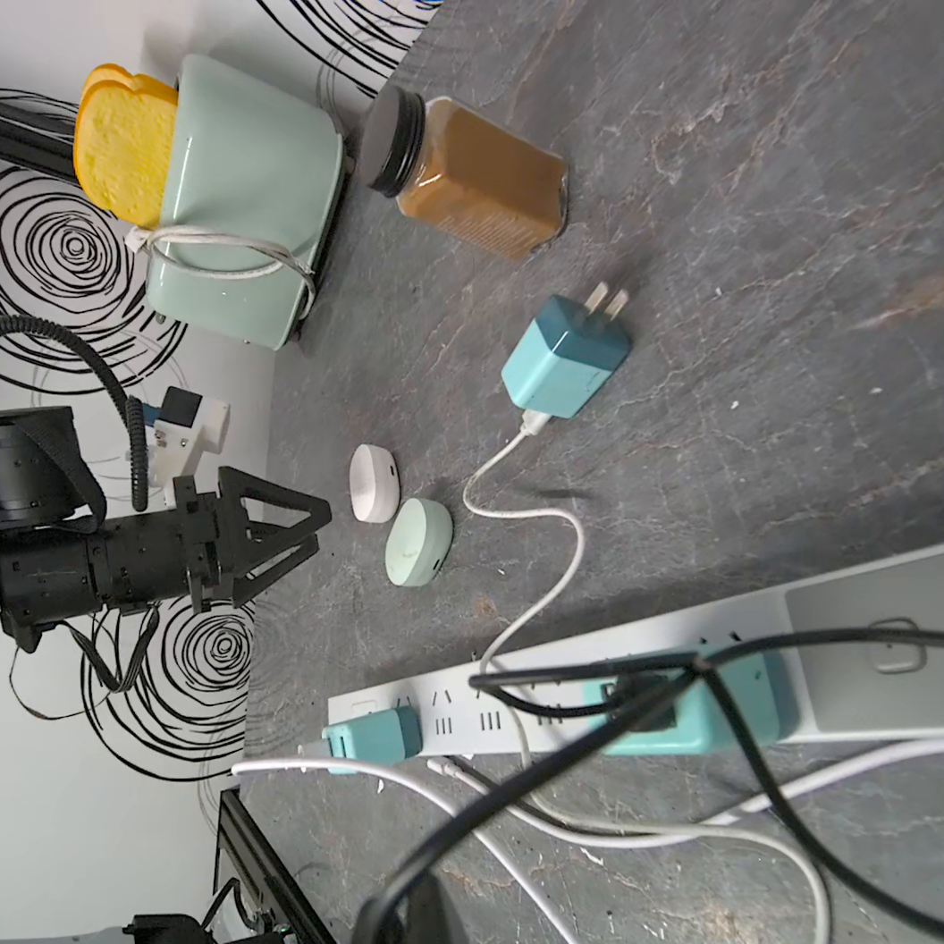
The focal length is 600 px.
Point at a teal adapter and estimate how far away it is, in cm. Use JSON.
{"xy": [574, 348], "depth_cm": 28.5}
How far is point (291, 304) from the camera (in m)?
0.701
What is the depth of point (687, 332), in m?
0.279
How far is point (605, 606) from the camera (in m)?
0.282
